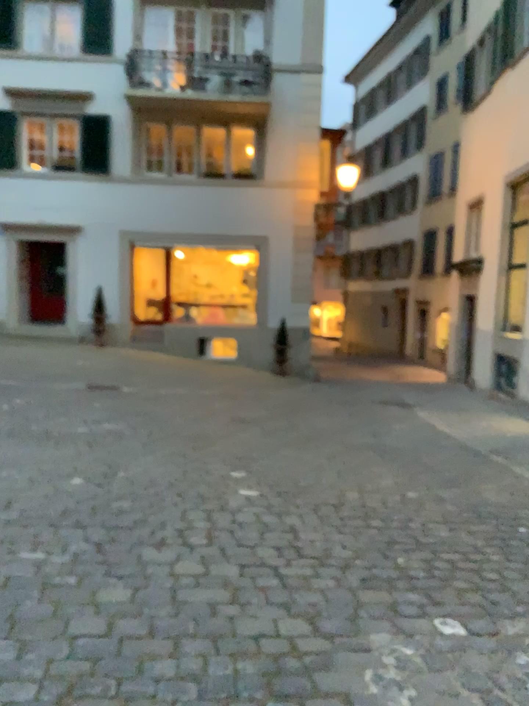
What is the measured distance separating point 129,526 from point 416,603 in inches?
63.9

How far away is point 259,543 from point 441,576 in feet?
3.25

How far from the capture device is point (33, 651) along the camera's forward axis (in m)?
2.15

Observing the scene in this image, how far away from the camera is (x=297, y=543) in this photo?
340 cm

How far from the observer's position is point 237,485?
443cm

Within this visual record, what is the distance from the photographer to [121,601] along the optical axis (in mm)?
2527

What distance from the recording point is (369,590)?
9.38 feet

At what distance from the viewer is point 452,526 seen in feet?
13.0

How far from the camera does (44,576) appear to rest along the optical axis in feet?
8.85

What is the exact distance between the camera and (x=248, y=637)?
234 cm

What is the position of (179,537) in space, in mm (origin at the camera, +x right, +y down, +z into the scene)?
(-471, 1075, 3309)

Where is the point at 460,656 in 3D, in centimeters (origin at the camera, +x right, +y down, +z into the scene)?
(79, 125, 238)

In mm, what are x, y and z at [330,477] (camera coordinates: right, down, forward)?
(555, 1087, 4883)

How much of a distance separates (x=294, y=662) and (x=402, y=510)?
220 cm

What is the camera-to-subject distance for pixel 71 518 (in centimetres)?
344
